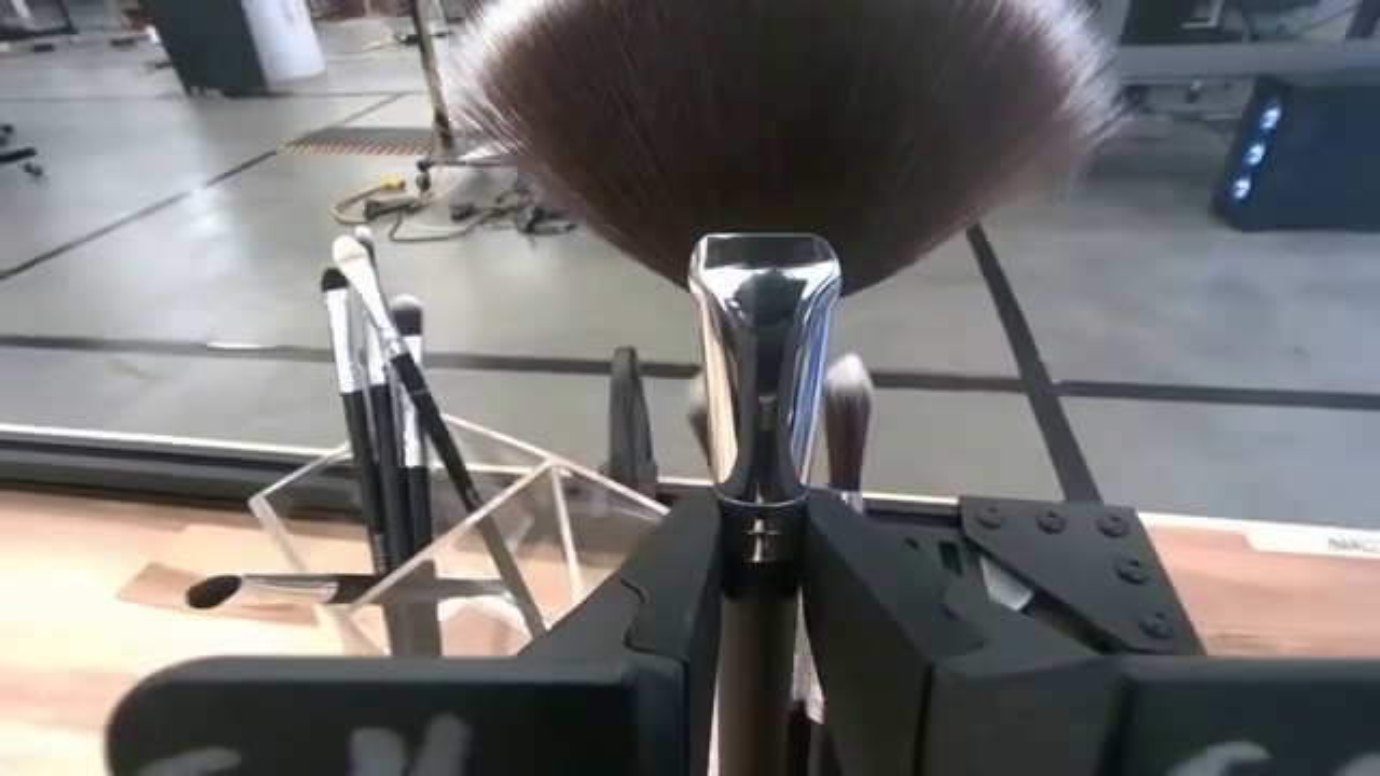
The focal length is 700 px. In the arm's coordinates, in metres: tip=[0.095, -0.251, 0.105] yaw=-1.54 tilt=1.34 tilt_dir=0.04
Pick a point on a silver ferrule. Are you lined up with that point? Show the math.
Silver ferrule: pixel (760, 356)
Spot straight below the gripper: (759, 510)
Gap right in the image ≈ -0.001 m
Gap up in the image ≈ -0.004 m
Image right, in the arm's axes = (cos(yaw), sin(yaw)) = (cos(-1.54), sin(-1.54)) = (0.031, -1.000)
Image up, in the arm's axes = (-sin(yaw), cos(yaw)) = (1.000, 0.031)
Move = gap right × image right + gap up × image up = -0.001 × (0.031, -1.000) + (-0.004) × (1.000, 0.031) = (-0.004, 0.001) m
Target = tip + move = (0.095, -0.251) + (-0.004, 0.001) = (0.091, -0.250) m
Length of the move = √((-0.004)² + 0.001²) = 0.004 m
Lined up (within 0.02 m)? 0.004 < 0.02, so yes
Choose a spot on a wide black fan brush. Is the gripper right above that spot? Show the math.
Wide black fan brush: pixel (760, 130)
Spot straight below the gripper: (759, 510)
Gap right in the image ≈ -0.002 m
Gap up in the image ≈ 0.013 m
Image right, in the arm's axes = (cos(yaw), sin(yaw)) = (cos(-1.54), sin(-1.54)) = (0.031, -1.000)
Image up, in the arm's axes = (-sin(yaw), cos(yaw)) = (1.000, 0.031)
Move = gap right × image right + gap up × image up = -0.002 × (0.031, -1.000) + 0.013 × (1.000, 0.031) = (0.013, 0.002) m
Target = tip + move = (0.095, -0.251) + (0.013, 0.002) = (0.108, -0.249) m
Length of the move = √(0.013² + 0.002²) = 0.013 m
Lined up (within 0.02 m)? 0.013 < 0.02, so yes
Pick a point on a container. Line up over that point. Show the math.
Container: pixel (520, 529)
Spot straight below the gripper: (759, 510)
Gap right in the image ≈ -0.057 m
Gap up in the image ≈ 0.055 m, after correcting for the viewing angle (in raw pixels, the point is below the landing spot)
Image right, in the arm's axes = (cos(yaw), sin(yaw)) = (cos(-1.54), sin(-1.54)) = (0.031, -1.000)
Image up, in the arm's axes = (-sin(yaw), cos(yaw)) = (1.000, 0.031)
Move = gap right × image right + gap up × image up = -0.057 × (0.031, -1.000) + 0.055 × (1.000, 0.031) = (0.053, 0.059) m
Target = tip + move = (0.095, -0.251) + (0.053, 0.059) = (0.148, -0.192) m
Length of the move = √(0.053² + 0.059²) = 0.079 m
Lined up before the move (within 0.02 m)? 0.079 ≥ 0.02, so no
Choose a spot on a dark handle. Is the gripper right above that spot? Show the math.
Dark handle: pixel (755, 615)
Spot straight below the gripper: (759, 510)
Gap right in the image ≈ -0.002 m
Gap up in the image ≈ -0.018 m
Image right, in the arm's axes = (cos(yaw), sin(yaw)) = (cos(-1.54), sin(-1.54)) = (0.031, -1.000)
Image up, in the arm's axes = (-sin(yaw), cos(yaw)) = (1.000, 0.031)
Move = gap right × image right + gap up × image up = -0.002 × (0.031, -1.000) + (-0.018) × (1.000, 0.031) = (-0.018, 0.001) m
Target = tip + move = (0.095, -0.251) + (-0.018, 0.001) = (0.077, -0.250) m
Length of the move = √((-0.018)² + 0.001²) = 0.018 m
Lined up (within 0.02 m)? 0.018 < 0.02, so yes
